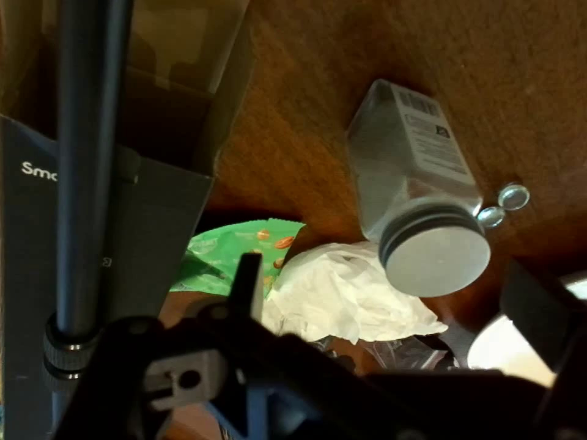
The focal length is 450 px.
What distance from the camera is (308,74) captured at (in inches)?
9.33

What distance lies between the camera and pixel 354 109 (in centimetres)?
25.2

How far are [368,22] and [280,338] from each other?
176 mm

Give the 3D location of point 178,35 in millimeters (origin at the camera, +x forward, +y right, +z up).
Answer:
(217, -56, 89)

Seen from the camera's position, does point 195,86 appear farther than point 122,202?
Yes

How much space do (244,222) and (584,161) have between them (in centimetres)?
22.3

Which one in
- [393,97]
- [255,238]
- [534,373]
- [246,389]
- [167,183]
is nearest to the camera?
[246,389]

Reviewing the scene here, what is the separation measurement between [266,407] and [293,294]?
248 millimetres

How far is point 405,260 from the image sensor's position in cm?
18.0

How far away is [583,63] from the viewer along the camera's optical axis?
23.7 centimetres

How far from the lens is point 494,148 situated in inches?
10.86

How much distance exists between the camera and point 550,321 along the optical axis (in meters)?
0.130

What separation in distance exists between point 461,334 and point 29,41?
0.417m

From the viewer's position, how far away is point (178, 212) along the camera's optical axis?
0.214 m

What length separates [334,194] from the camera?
299 millimetres

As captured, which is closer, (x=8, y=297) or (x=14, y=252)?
(x=14, y=252)

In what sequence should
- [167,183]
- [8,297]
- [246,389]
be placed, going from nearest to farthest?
[246,389]
[167,183]
[8,297]

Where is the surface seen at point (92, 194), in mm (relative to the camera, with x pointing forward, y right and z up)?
(169, -75, 10)

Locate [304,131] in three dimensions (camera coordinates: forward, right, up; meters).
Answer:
(0.262, 0.006, 0.052)

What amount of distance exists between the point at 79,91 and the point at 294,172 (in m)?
0.162

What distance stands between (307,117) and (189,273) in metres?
0.140

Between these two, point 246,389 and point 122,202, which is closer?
point 246,389

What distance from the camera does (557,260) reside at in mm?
360
